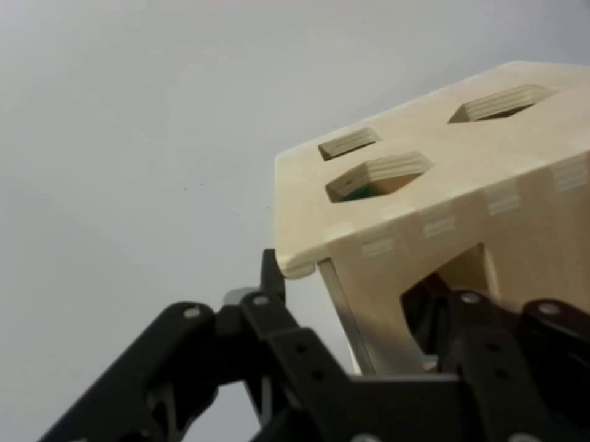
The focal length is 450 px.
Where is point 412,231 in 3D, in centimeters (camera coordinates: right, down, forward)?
(3.5, 0.3, 13.9)

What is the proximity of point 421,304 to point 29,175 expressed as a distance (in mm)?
253

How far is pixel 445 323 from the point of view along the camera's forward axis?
126 mm

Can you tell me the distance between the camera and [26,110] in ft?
0.867

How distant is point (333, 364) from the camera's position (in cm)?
9.4

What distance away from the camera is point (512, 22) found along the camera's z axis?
266 millimetres

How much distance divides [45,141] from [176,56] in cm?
9.8

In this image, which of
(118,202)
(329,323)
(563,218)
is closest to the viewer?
(563,218)

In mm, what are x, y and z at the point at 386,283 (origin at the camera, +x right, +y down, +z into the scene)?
(29, 20, 145)

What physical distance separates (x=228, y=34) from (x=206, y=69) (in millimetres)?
24

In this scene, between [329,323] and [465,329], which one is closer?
[465,329]

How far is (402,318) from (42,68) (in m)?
0.247

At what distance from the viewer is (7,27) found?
0.251 metres

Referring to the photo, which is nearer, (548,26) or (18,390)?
(548,26)

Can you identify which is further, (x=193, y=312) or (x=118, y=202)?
(x=118, y=202)

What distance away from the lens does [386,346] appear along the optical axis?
154 mm

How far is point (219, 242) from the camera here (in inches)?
11.61

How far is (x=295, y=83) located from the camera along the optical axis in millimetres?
269

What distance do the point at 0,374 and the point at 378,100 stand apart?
1.069ft

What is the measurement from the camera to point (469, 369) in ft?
0.307

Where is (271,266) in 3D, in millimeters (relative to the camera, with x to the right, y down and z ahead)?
(-8, 15, 149)

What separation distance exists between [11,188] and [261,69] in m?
0.176

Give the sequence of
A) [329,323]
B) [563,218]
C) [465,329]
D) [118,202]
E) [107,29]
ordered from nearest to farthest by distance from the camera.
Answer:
[465,329]
[563,218]
[107,29]
[118,202]
[329,323]
